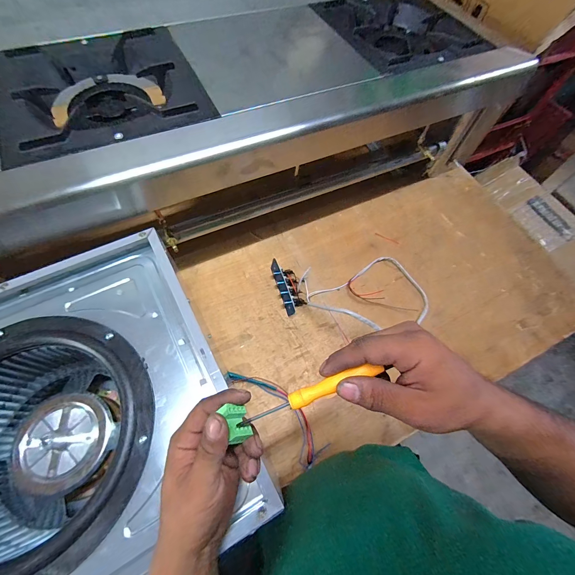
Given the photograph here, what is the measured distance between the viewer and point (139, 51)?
51.9cm

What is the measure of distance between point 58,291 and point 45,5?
2.747 feet

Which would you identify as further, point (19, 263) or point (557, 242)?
point (557, 242)

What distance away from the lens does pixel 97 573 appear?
28.3 cm

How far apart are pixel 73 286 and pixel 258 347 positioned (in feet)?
1.079

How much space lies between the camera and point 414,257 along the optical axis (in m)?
0.726

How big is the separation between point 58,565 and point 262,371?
0.352m

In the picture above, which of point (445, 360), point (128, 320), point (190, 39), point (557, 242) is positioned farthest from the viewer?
point (557, 242)

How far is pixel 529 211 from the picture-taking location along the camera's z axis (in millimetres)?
1136

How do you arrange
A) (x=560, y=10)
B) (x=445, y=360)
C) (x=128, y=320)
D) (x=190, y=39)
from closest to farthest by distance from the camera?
1. (x=445, y=360)
2. (x=128, y=320)
3. (x=190, y=39)
4. (x=560, y=10)

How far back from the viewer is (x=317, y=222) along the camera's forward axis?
742mm

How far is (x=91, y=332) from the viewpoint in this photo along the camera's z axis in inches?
14.96

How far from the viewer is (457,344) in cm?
62.2

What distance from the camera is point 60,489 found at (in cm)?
37.0

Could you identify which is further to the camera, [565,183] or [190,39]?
[565,183]

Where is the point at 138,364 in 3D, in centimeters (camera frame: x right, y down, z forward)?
(-19.0, 9.9, 36.8)

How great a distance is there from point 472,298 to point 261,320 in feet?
1.617

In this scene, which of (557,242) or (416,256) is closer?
(416,256)

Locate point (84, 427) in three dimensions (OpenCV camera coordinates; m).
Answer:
(-0.281, 0.194, 0.398)

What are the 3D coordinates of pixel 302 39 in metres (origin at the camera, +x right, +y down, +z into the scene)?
(0.029, -0.478, 0.555)

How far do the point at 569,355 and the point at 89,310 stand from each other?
7.923ft

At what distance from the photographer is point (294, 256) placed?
2.262 ft

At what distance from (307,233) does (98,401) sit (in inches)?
21.17
